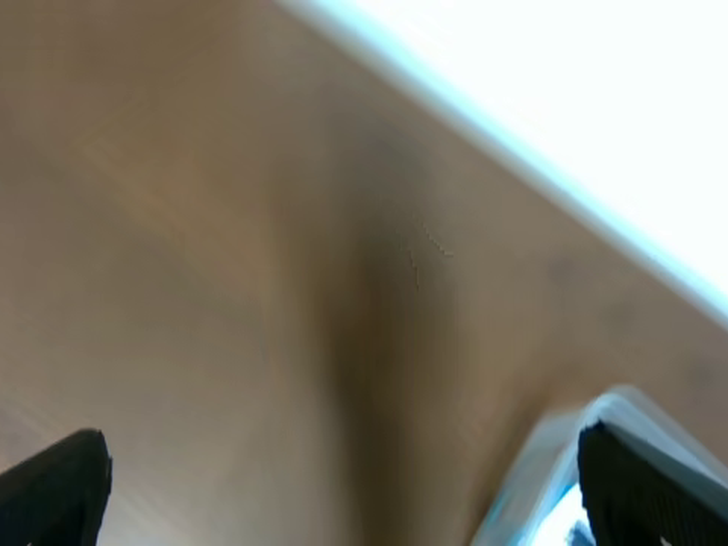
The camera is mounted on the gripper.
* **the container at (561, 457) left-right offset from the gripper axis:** 0.157m right
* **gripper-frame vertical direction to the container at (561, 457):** down
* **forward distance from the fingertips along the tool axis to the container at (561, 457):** 0.208m
